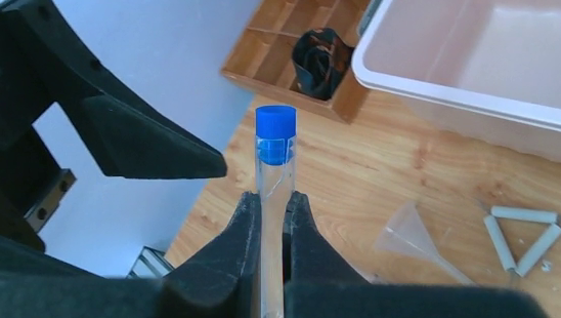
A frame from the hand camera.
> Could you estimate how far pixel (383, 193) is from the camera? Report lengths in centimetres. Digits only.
50.5
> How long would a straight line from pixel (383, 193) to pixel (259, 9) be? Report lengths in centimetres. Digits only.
40.0
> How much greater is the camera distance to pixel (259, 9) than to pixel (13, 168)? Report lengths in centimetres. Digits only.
52.1
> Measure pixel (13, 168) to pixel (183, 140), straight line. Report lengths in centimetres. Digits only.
8.1
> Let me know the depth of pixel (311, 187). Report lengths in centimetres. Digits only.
57.4
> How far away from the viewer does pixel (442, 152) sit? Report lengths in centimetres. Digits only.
47.9
